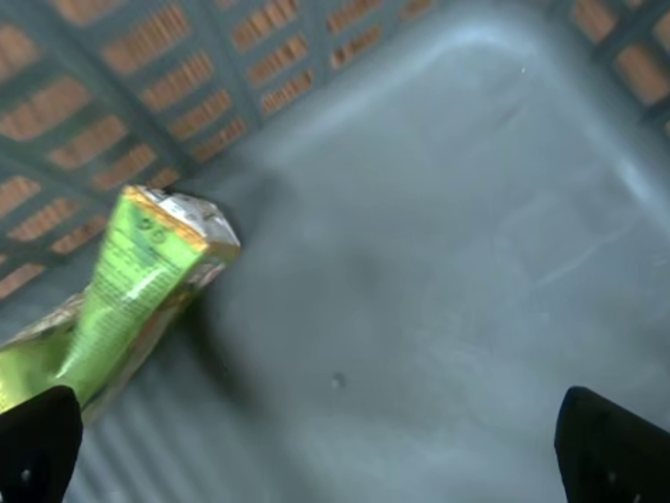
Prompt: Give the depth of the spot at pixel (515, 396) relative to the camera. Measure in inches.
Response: 8.1

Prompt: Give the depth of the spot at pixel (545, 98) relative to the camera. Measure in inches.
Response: 8.6

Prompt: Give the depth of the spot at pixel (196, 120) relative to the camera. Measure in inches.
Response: 6.9

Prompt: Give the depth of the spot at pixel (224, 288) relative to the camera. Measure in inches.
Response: 8.4

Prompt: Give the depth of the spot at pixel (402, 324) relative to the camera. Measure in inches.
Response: 8.3

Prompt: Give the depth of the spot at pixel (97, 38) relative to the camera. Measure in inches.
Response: 4.8

